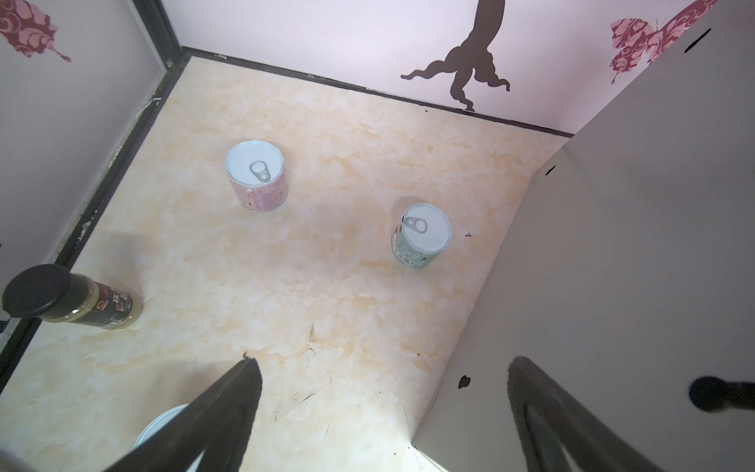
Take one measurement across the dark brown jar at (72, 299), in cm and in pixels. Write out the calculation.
Real span ~ 4.2 cm
Edge pixels: (70, 322), (76, 273)
Span in the image = sqrt((76 - 70)**2 + (322 - 273)**2) = 49 px
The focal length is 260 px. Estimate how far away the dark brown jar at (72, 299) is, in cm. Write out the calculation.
Depth = focal length * real span / span in the image = 260 * 4.2 / 49 = 22.3 cm
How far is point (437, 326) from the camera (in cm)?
37.7
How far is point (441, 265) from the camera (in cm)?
42.2
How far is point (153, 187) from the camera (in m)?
0.375
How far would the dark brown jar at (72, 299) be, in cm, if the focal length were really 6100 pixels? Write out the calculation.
Depth = focal length * real span / span in the image = 6100 * 4.2 / 49 = 522.9 cm
